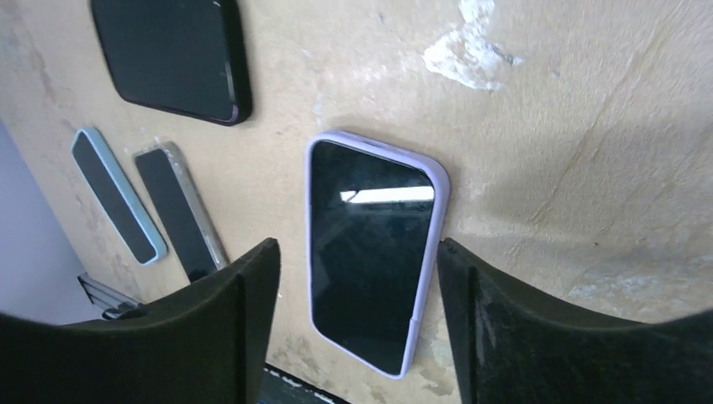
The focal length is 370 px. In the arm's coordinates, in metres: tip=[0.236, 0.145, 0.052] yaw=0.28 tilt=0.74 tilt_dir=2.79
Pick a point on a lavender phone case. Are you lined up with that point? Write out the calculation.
Lavender phone case: pixel (370, 252)
Going straight down, the gripper lands at: (399, 215)
Error right in the image ≈ -0.016 m
Error up in the image ≈ -0.028 m
Image right, in the arm's axes = (cos(yaw), sin(yaw)) = (cos(0.28), sin(0.28)) = (0.961, 0.276)
Image up, in the arm's axes = (-sin(yaw), cos(yaw)) = (-0.276, 0.961)
Move = error right × image right + error up × image up = -0.016 × (0.961, 0.276) + (-0.028) × (-0.276, 0.961) = (-0.008, -0.031) m
New position = tip + move = (0.236, 0.145) + (-0.008, -0.031) = (0.228, 0.114) m
Distance to move = √((-0.008)² + (-0.031)²) = 0.032 m
Lined up (within 0.02 m)? 0.032 ≥ 0.02, so no
